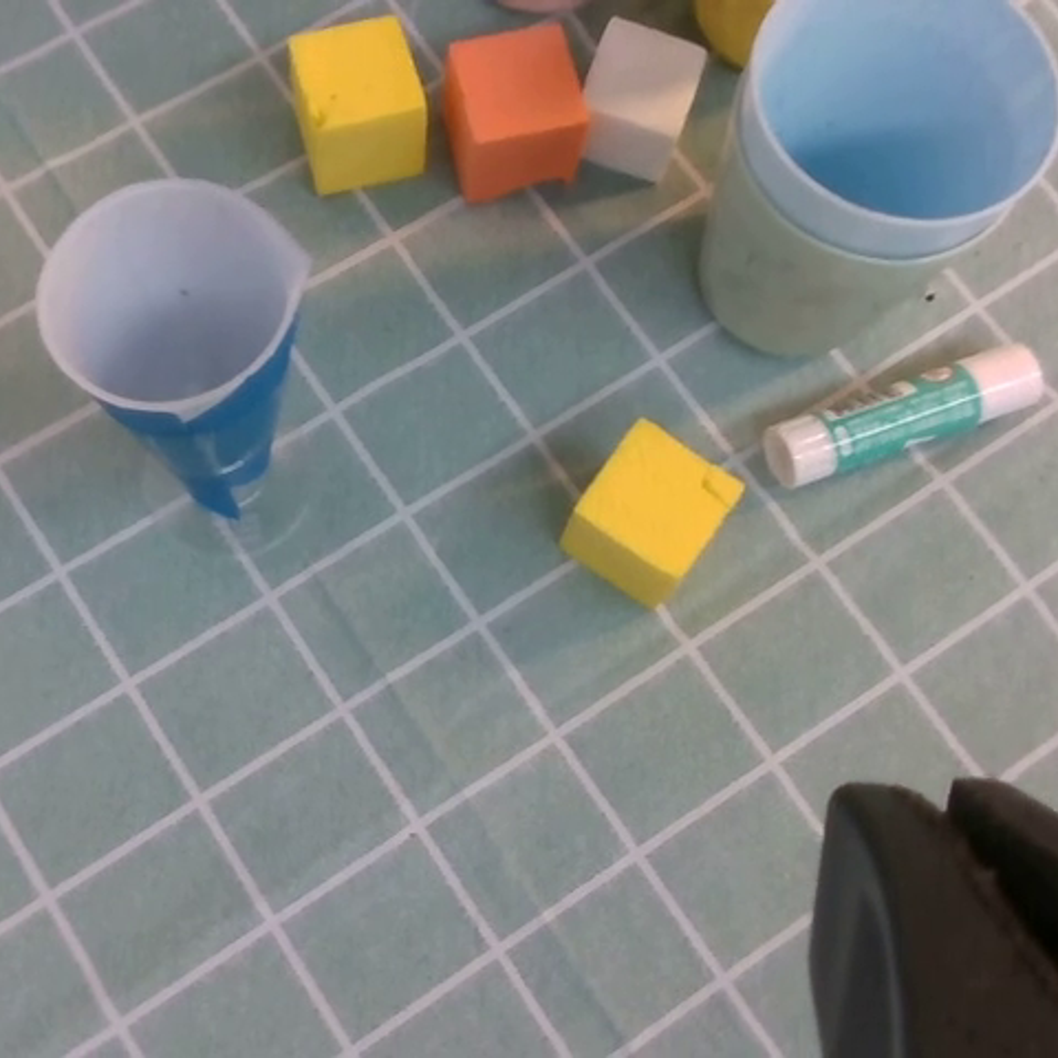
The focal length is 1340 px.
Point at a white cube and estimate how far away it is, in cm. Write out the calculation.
Position in the image: (640, 93)
Endpoints: (585, 83), (687, 119)
Size in the image = sqrt((687 - 585)^2 + (119 - 83)^2) = 108 px
Real size ≈ 3.3 cm
Depth = focal length * real size / size in the image = 1340 * 3.3 / 108 = 40.9 cm
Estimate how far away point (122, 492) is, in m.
0.403
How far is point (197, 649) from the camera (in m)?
0.390
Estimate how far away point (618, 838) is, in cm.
37.9
